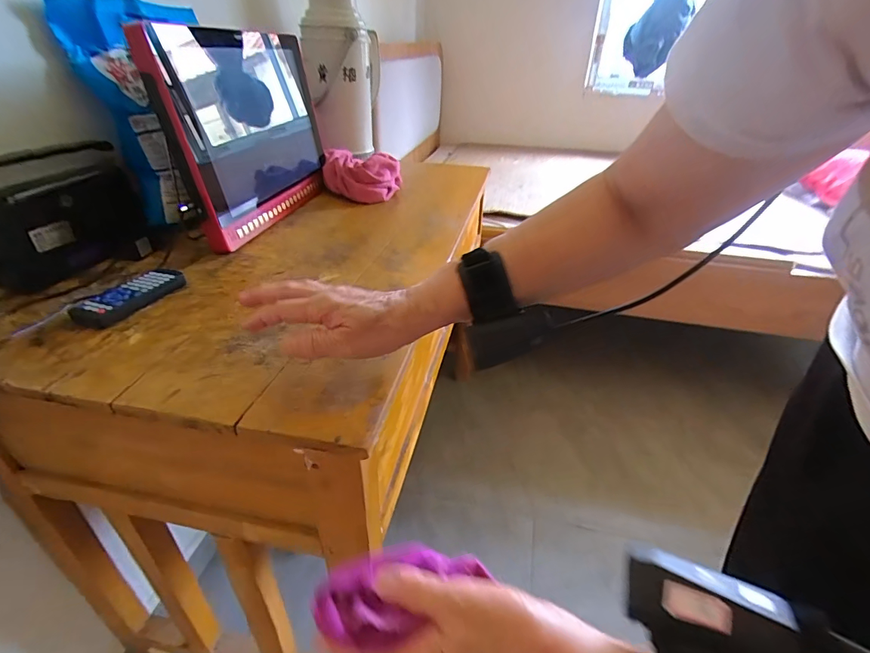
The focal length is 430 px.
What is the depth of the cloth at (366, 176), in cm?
87.1
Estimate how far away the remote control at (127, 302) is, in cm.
48.3
